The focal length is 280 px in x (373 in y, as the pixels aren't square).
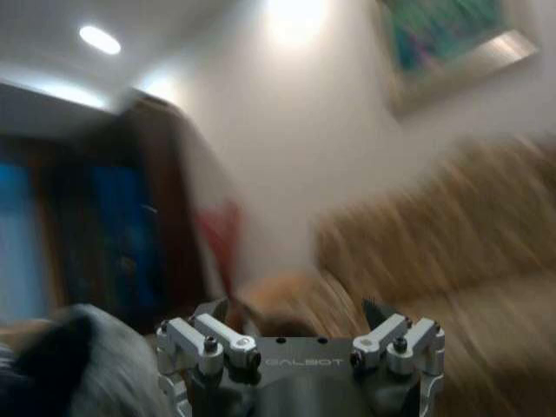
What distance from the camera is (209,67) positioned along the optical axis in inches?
100.43

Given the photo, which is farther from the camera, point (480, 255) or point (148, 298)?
point (148, 298)

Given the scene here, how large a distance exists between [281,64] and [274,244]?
1.08 metres

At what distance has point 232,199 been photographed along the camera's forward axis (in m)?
2.46

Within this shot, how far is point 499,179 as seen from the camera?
4.627 ft

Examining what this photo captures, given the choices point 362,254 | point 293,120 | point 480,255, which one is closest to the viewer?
point 480,255

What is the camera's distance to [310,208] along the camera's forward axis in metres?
2.15

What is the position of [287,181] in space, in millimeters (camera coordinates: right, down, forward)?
(62, -197, 2229)

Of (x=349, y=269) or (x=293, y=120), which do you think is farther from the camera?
(x=293, y=120)

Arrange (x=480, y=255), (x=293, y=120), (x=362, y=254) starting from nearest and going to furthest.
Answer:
1. (x=480, y=255)
2. (x=362, y=254)
3. (x=293, y=120)

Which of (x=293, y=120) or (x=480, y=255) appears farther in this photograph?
(x=293, y=120)

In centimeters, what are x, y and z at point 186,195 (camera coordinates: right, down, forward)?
(-82.1, -12.2, 246.8)

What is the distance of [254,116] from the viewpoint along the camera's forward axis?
92.65 inches

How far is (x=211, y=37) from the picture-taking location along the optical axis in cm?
252.0

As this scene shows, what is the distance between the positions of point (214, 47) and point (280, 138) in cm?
93.1

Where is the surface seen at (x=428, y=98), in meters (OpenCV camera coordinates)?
(0.940, -0.550, 1.772)

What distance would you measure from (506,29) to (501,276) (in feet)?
3.51

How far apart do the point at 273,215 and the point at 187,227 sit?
756 millimetres

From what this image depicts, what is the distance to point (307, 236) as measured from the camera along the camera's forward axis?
2.16 m

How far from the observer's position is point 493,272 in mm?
1364

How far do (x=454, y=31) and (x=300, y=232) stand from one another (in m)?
1.40

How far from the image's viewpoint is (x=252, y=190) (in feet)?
7.78

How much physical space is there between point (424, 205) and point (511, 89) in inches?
28.50
